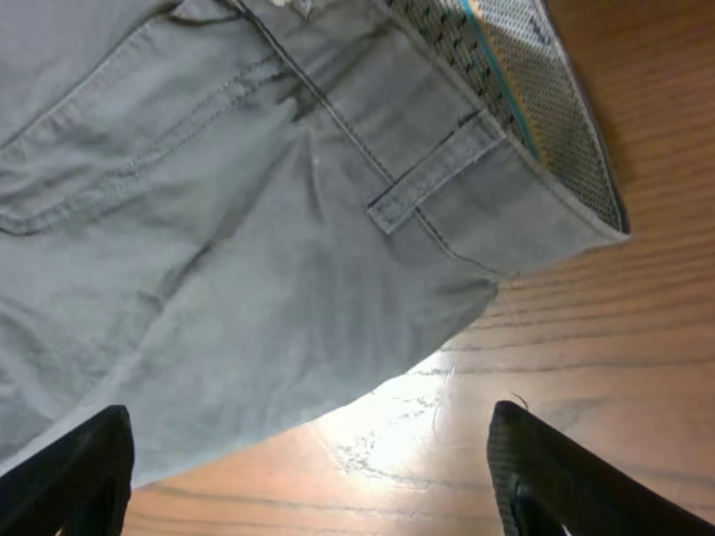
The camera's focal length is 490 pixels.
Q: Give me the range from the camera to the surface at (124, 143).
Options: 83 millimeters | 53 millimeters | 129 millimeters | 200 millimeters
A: 200 millimeters
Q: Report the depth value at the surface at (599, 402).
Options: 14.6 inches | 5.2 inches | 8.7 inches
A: 8.7 inches
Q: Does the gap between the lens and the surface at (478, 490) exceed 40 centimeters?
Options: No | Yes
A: No
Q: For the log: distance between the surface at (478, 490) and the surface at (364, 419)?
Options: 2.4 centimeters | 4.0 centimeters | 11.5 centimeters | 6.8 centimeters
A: 6.8 centimeters
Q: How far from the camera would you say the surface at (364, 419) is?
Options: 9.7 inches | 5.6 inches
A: 9.7 inches
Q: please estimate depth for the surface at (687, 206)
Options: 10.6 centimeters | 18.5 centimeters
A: 18.5 centimeters
